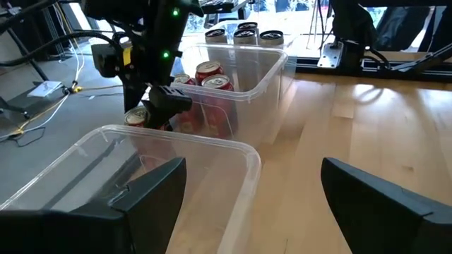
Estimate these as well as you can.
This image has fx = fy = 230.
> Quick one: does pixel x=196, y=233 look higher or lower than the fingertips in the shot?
lower
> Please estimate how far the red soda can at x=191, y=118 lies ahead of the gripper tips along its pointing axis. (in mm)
344
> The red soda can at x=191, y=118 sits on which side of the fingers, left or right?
left
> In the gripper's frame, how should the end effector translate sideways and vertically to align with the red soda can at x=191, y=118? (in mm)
86 to the left, then 82 down
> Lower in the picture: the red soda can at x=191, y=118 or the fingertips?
the fingertips
